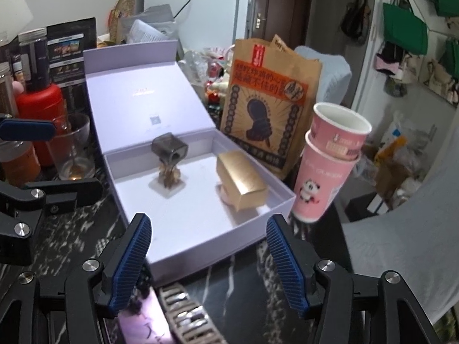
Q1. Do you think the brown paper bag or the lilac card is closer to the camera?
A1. the lilac card

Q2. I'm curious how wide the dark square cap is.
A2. about 1.8 inches

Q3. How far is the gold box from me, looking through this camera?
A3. about 13.0 inches

